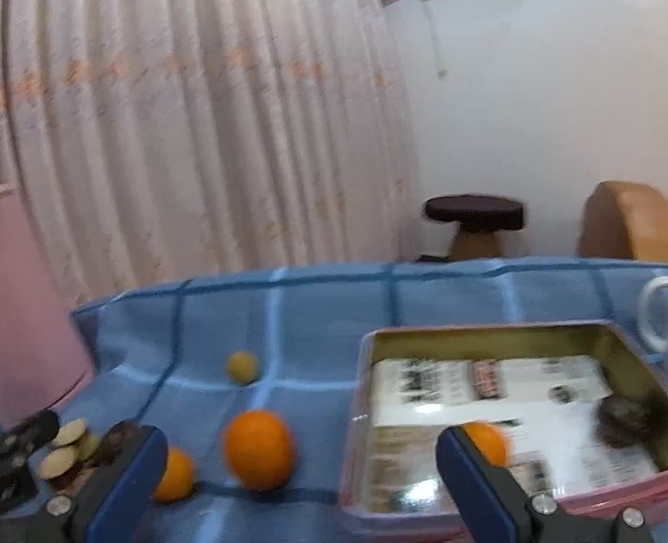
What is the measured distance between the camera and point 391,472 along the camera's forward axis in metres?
0.180

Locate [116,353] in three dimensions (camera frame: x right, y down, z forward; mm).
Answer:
(-226, 79, 316)

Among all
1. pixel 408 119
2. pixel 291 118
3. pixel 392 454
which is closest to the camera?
pixel 392 454

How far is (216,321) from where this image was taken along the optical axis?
1.064ft

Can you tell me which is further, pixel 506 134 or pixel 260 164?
pixel 506 134

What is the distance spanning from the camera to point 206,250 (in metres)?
1.222

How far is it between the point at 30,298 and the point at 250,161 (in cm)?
115.2

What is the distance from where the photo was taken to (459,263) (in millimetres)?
332

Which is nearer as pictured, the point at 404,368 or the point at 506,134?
the point at 404,368

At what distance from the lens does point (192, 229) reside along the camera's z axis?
1181mm

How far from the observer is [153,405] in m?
0.256

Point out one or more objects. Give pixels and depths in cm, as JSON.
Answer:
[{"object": "tin", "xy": [527, 436], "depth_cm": 18.7}]

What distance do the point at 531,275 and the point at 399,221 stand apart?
212.3 centimetres

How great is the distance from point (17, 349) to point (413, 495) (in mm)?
342

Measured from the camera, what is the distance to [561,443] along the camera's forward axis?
0.573 feet

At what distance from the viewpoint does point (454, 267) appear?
0.325m

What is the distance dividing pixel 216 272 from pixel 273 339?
40.71 inches

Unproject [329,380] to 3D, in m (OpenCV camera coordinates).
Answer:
(-0.003, 0.085, 0.273)
